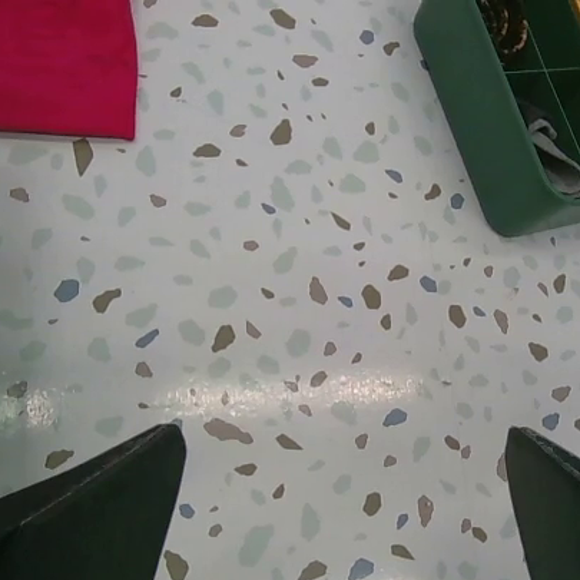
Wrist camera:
**Is the green compartmented tray located at <554, 75> left or right of the gripper, and by how much?
1) 15.8 centimeters right
2) 15.8 centimeters left**
1)

**If we only count the gripper's forward direction, how far is the green compartmented tray located at <554, 75> from the fingertips?
1) 38.4 centimeters
2) 79.3 centimeters**
1)

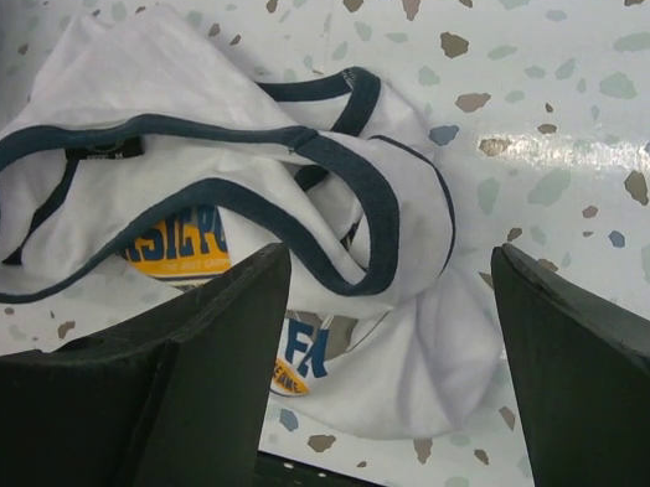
**Is the fabric located at <349, 177> left or right of the gripper, and by how much? Report lengths in centimetres.**
1.7 centimeters left

**If we only count the gripper's forward direction, how far is the fabric located at <349, 177> from the fingertips?
1) 5.7 centimeters
2) 9.5 centimeters**
1)

